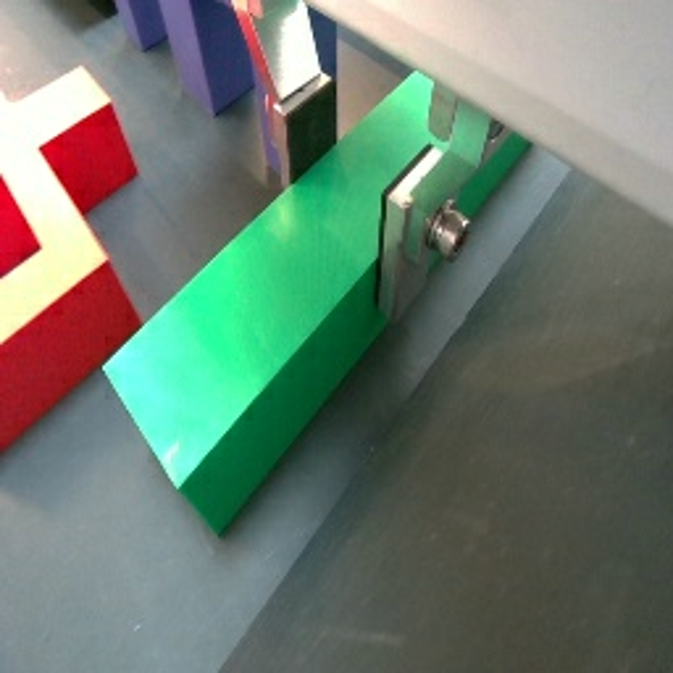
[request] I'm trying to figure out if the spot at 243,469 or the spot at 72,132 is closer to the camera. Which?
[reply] spot at 243,469
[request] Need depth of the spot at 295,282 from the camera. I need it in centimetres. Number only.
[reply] 13.2
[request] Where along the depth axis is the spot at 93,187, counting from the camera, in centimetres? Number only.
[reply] 18.8
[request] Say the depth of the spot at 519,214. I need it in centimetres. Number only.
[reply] 18.1
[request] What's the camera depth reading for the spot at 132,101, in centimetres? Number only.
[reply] 22.7
